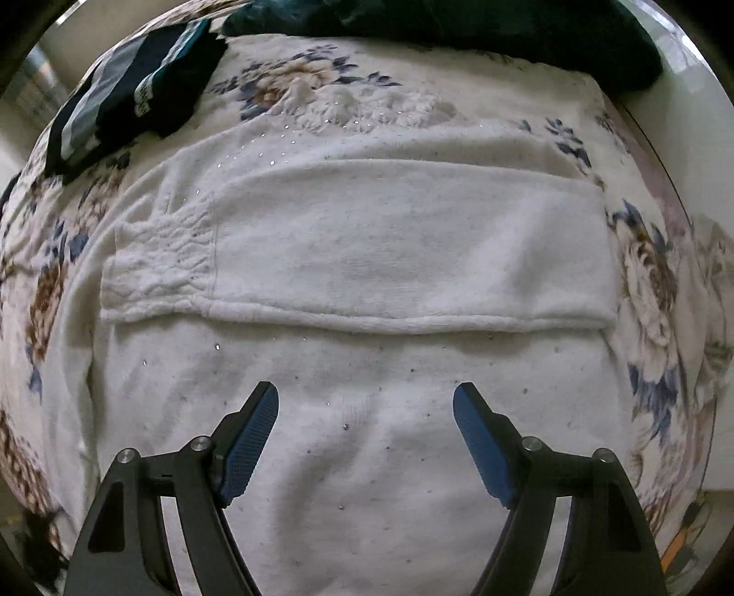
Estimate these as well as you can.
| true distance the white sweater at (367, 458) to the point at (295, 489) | 54 mm |
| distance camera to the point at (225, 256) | 180 mm |
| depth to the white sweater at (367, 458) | 162 mm |
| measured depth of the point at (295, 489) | 156 mm |
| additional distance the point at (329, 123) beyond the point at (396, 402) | 53 mm |
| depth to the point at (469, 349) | 177 mm |
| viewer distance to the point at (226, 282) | 176 mm |
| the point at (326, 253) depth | 182 mm |
